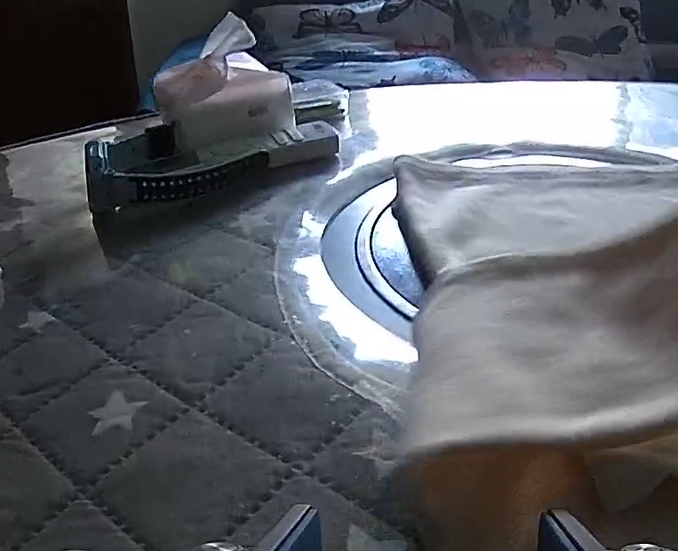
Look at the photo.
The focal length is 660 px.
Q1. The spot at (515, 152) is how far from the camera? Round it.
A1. 0.47 metres

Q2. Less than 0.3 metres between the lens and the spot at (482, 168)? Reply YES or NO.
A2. NO

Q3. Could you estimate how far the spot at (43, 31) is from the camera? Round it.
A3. 2.18 metres

